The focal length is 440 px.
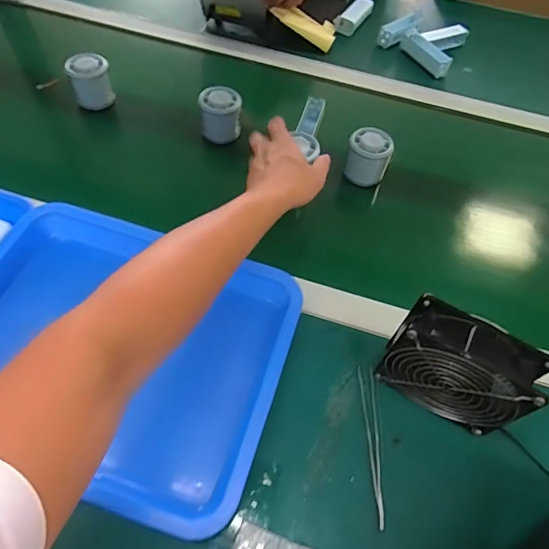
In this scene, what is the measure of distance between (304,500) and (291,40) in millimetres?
739

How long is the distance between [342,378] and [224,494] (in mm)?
162

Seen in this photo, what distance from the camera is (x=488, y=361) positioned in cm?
36.2

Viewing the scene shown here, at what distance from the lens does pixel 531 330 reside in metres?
0.68

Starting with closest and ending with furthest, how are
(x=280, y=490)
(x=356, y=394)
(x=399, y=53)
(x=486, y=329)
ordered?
1. (x=486, y=329)
2. (x=280, y=490)
3. (x=356, y=394)
4. (x=399, y=53)

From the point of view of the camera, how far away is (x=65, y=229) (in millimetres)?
522

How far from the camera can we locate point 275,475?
39.9cm

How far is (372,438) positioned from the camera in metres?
0.41

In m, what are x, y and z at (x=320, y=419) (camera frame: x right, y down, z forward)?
(0.045, 0.143, 0.429)

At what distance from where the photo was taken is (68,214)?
0.53 metres

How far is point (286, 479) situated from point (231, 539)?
0.07 meters

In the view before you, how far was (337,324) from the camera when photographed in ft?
1.60

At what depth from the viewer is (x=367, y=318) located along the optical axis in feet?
1.58

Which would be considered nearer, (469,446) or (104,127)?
(469,446)

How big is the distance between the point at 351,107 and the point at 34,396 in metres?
0.87

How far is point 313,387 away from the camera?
44.6 cm

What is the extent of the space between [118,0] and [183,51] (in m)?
0.22

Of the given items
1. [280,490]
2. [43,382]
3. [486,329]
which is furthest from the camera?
[280,490]

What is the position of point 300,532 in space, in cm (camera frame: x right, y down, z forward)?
(2.3, 22.3, 37.7)

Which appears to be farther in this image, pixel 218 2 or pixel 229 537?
pixel 218 2

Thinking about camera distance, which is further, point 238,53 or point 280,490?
point 238,53

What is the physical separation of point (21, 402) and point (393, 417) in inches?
12.94

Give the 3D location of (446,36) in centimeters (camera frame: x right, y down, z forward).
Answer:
(31.2, -43.3, 79.0)
